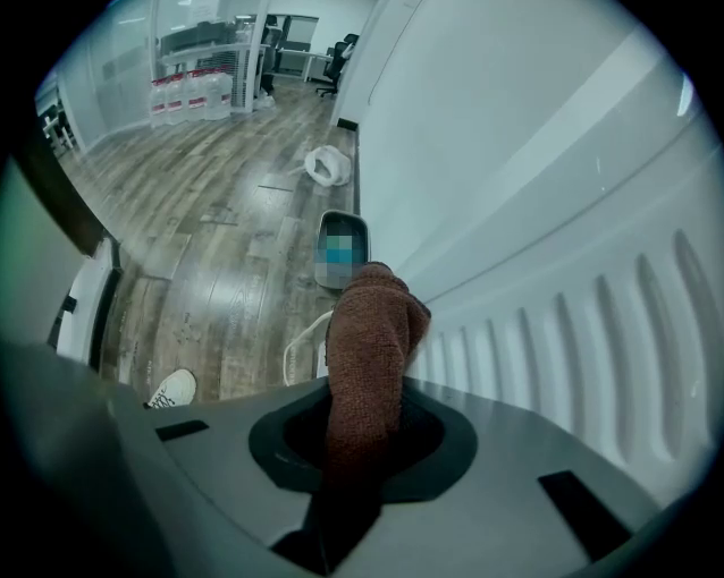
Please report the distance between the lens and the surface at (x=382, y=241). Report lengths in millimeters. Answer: The camera is 486 mm from the surface at (x=382, y=241).
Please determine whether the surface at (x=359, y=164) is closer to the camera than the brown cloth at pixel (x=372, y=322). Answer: No
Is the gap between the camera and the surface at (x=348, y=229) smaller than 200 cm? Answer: Yes
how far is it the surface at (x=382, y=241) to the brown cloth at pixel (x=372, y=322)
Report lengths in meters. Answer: Around 0.433 m, point to point.
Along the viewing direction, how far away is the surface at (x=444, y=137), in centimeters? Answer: The camera is 25.4 cm from the surface at (x=444, y=137).
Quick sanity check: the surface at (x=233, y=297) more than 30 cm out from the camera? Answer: Yes
